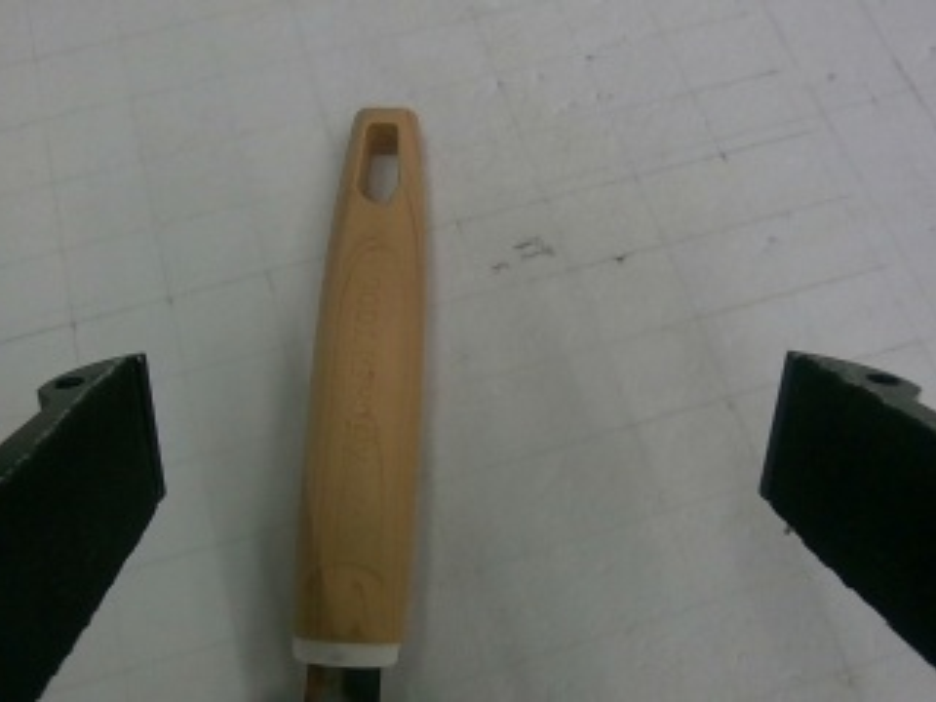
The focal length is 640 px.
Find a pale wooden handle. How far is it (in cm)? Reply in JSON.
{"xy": [355, 536], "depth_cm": 11.7}
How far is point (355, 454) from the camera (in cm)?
12.1
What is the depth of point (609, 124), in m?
0.163
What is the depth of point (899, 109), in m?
0.162
